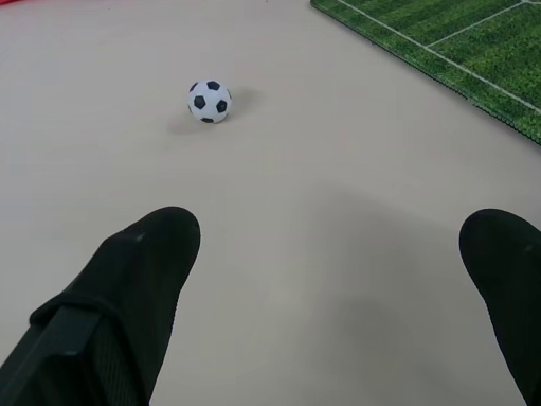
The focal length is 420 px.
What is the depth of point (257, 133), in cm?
22.1
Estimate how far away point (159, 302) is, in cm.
8.0
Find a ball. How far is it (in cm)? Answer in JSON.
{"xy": [210, 102], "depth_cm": 22.8}
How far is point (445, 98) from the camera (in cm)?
20.4
